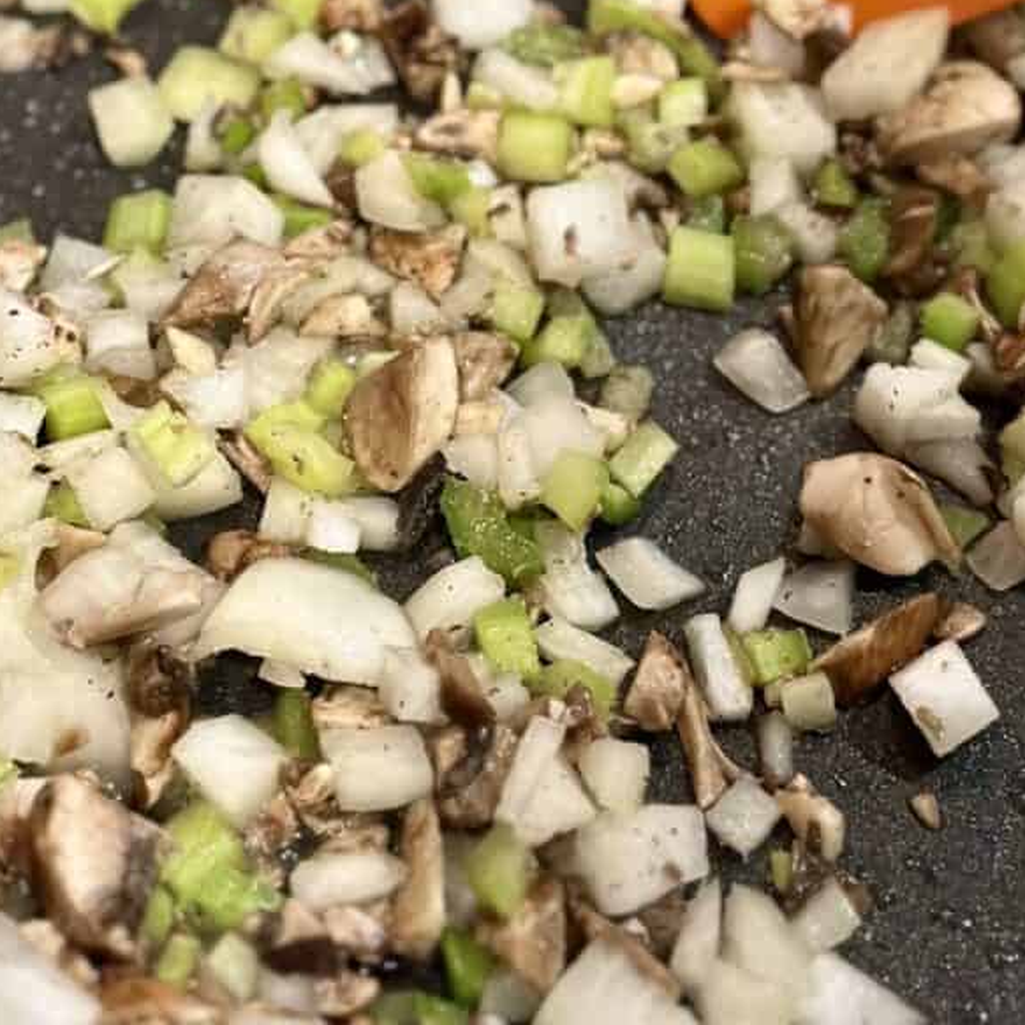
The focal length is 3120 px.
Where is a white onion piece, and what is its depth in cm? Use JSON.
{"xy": [307, 620], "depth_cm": 33.7}
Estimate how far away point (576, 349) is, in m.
0.36
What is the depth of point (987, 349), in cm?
36.5
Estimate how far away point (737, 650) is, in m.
0.35
